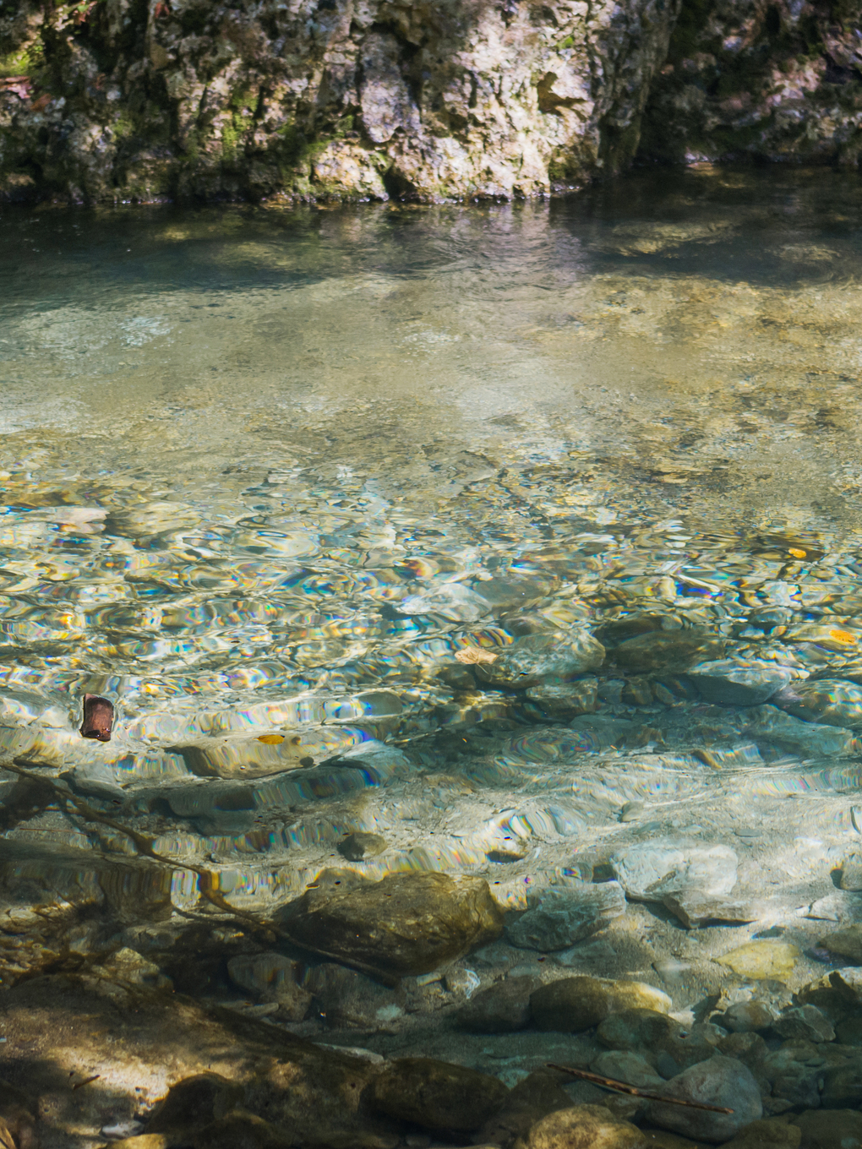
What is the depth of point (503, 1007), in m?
2.105
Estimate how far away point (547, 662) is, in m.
3.043
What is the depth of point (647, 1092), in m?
1.888
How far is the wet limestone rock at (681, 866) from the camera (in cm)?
244.5
